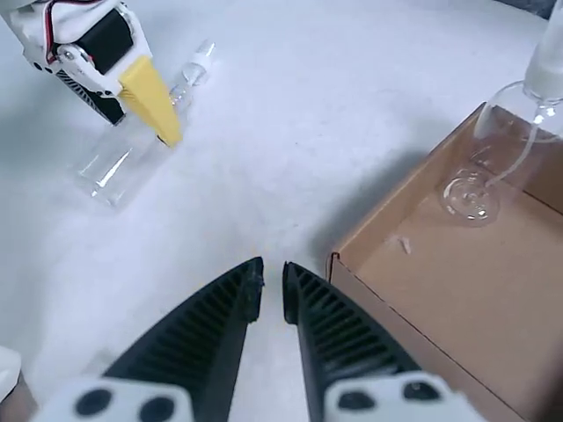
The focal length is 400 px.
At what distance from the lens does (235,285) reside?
4.85 inches

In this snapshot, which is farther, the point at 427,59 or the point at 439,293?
the point at 427,59

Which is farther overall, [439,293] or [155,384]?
[439,293]

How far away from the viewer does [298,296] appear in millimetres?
121

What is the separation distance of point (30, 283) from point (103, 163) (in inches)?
4.11

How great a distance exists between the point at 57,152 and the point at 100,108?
6.8cm

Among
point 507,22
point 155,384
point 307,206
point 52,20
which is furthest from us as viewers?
point 507,22

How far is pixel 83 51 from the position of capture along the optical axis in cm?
21.5

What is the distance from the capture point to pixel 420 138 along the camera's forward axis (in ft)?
1.053

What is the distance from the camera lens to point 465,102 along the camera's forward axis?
0.342m

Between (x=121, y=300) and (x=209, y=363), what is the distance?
0.190m

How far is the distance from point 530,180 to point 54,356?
31.4cm

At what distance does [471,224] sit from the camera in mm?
271

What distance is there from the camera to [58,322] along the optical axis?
24.5 cm

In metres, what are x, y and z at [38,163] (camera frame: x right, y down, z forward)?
(-0.200, -0.038, 0.316)

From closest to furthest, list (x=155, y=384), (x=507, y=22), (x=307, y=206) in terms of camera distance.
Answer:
(x=155, y=384), (x=307, y=206), (x=507, y=22)

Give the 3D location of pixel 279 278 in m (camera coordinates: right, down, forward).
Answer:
(-0.007, 0.044, 0.258)

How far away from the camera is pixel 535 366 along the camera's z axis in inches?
8.74

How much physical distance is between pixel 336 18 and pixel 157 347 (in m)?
0.406

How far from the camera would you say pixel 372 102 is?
345 mm

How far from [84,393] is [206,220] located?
215 millimetres

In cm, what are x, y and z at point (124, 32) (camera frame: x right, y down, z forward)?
(-9.5, -10.4, 23.0)
